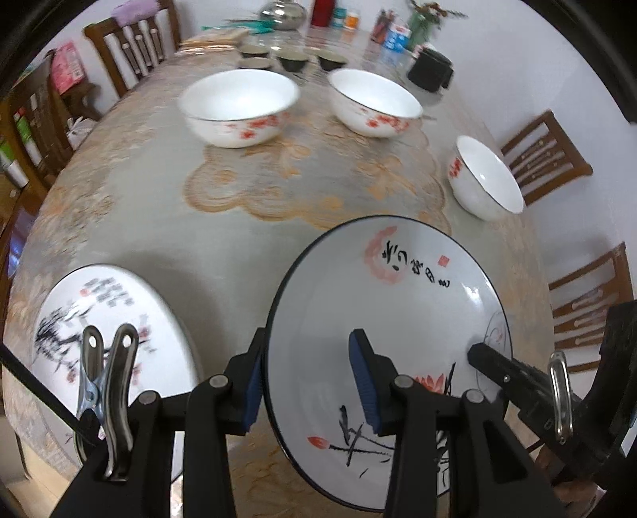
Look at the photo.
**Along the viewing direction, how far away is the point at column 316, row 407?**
10.6cm.

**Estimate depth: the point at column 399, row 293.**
14.3cm.

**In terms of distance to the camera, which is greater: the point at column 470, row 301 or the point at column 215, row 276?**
The point at column 215, row 276.

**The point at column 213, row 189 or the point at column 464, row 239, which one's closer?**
The point at column 213, row 189.

